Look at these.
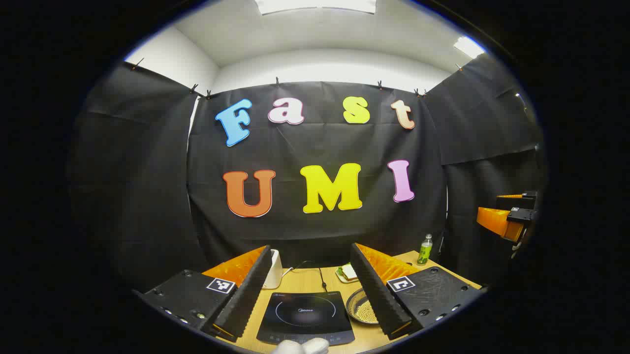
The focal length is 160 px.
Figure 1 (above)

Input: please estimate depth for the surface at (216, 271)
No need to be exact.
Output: 8 cm.
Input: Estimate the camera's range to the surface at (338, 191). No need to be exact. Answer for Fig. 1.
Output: 82 cm.
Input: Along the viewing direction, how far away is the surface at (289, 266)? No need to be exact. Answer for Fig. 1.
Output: 77 cm.
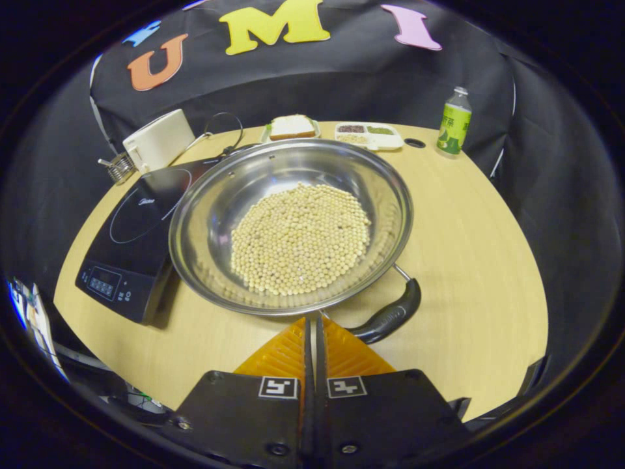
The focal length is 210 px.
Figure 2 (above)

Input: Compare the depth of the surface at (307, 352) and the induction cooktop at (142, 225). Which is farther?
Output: The induction cooktop at (142, 225).
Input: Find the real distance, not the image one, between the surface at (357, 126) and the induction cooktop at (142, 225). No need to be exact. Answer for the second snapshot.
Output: 56 cm.
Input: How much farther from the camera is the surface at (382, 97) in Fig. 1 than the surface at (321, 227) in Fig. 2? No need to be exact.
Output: 61 cm.
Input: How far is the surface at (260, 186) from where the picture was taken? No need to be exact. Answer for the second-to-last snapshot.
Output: 80 cm.
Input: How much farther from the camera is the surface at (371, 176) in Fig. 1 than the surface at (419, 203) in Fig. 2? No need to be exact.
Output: 53 cm.
